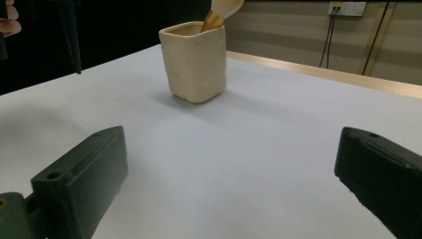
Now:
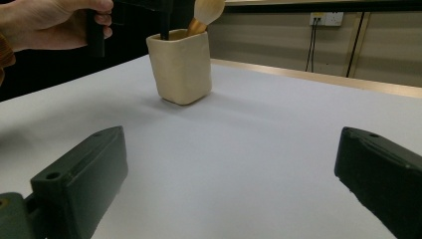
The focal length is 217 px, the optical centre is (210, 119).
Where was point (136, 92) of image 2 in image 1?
[147, 86]
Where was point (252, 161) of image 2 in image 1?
[270, 173]
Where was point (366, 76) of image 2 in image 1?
[385, 71]
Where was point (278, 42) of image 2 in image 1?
[293, 32]
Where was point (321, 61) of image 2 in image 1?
[338, 53]
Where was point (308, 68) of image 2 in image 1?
[322, 62]
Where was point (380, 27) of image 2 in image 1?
[406, 18]
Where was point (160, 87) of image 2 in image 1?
[172, 83]
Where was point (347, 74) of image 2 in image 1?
[364, 68]
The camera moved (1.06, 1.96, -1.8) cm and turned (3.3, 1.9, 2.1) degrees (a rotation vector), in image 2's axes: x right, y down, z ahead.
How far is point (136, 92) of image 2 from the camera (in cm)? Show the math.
Same point in image 1: (147, 86)
Lens distortion: small
Without the rotation = (147, 86) rotated by (-3.3, -1.9, -2.1) degrees = (139, 101)
Disparity in y = 101 − 92 = 9 px, too small to triangulate
Estimated depth ≈ 43.8 cm
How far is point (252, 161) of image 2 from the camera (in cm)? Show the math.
Same point in image 1: (270, 173)
Lens distortion: small
Without the rotation = (270, 173) rotated by (-3.3, -1.9, -2.1) degrees = (265, 184)
Disparity in y = 184 − 161 = 23 px
Pixels from centre = 184 − 119 = 65 px
Depth = (focal length × move down − pixels from centre × move ahead) / disparity = (217 × 1.96 − 65 × (-1.8)) / 23 = (425.32 − (-117)) / 23 = 542.32 / 23 = 23.6 cm
